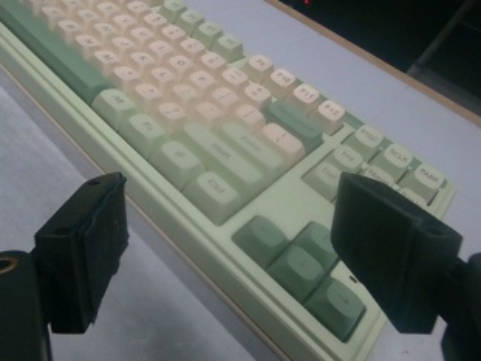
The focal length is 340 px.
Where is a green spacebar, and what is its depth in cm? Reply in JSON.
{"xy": [78, 73], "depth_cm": 17.6}
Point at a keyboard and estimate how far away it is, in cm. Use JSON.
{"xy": [232, 144], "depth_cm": 17.1}
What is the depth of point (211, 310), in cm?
14.0
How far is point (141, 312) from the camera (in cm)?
13.2
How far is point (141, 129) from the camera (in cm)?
15.9
